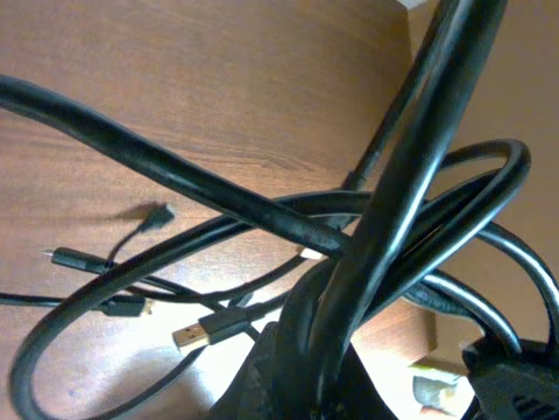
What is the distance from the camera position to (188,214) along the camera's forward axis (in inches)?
18.30

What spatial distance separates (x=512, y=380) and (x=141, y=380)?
386mm

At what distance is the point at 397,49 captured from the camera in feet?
2.743

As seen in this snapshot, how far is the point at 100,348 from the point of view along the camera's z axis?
15.31 inches

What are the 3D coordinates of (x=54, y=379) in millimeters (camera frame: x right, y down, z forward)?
(-205, 155, 361)

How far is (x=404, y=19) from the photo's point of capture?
2.872 feet

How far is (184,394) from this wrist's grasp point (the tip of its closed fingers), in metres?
0.403

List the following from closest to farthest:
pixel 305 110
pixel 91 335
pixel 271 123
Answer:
pixel 91 335 → pixel 271 123 → pixel 305 110

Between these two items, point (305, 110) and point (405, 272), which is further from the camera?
point (305, 110)

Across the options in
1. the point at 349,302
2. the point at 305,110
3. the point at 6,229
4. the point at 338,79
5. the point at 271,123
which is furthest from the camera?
the point at 338,79

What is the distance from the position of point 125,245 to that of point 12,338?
122 mm

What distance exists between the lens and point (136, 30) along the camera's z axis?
0.444 m

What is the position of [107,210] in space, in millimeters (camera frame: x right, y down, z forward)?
(-176, 1, 405)

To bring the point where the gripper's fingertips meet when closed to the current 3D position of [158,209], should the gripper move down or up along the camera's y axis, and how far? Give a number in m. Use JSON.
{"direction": "up", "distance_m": 0.034}

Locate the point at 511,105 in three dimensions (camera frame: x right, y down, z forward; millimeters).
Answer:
(468, -210, 720)

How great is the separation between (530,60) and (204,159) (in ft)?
2.170

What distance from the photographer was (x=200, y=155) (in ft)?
1.583

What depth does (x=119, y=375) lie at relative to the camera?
1.301 feet

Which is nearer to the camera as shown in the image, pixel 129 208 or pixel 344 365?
pixel 344 365

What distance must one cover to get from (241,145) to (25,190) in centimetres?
25.3

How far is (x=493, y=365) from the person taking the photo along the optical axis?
123 millimetres

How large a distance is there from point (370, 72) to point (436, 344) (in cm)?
61.5

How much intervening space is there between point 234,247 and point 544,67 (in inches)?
26.45

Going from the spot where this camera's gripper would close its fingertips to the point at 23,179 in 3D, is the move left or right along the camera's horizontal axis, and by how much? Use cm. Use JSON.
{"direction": "left", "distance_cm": 23.9}

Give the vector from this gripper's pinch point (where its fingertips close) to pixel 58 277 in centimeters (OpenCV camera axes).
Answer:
(-21.4, 2.9, 27.6)

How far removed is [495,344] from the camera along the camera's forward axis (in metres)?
0.125

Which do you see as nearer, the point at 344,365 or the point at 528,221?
the point at 344,365
